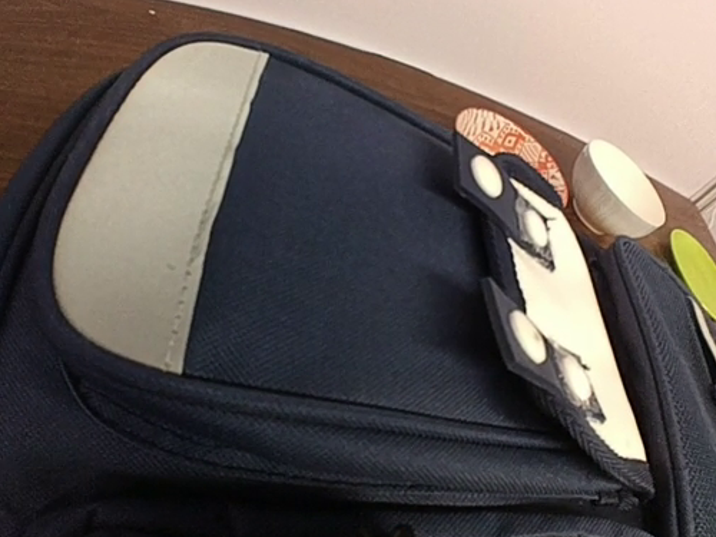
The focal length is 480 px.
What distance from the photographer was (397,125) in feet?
0.50

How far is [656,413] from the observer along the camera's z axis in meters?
0.14

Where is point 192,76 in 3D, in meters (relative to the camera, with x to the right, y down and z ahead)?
(-0.044, -0.052, 0.118)

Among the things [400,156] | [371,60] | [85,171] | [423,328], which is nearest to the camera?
[85,171]

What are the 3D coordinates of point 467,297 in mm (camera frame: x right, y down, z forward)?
(29, 8, 127)

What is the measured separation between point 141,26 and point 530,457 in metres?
0.45

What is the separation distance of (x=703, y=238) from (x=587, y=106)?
321 mm

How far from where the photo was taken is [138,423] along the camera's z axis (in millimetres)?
76

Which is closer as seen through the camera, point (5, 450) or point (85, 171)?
point (5, 450)

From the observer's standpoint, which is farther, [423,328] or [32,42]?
[32,42]

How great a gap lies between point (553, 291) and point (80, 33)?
0.42 metres

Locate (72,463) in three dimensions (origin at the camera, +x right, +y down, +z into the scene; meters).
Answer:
(-0.050, 0.033, 0.069)

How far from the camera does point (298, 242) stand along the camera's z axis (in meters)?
0.10

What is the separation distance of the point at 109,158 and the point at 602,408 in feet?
0.48

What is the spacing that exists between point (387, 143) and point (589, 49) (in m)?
0.54

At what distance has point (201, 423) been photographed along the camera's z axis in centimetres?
7.7

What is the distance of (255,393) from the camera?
8.2 cm

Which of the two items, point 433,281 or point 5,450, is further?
point 433,281

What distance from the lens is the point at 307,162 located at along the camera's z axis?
0.12 metres

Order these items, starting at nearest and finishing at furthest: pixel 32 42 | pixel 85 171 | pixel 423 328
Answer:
pixel 85 171 → pixel 423 328 → pixel 32 42

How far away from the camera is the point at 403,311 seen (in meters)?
0.11

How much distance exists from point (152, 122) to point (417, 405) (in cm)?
8.8

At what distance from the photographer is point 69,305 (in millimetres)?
72
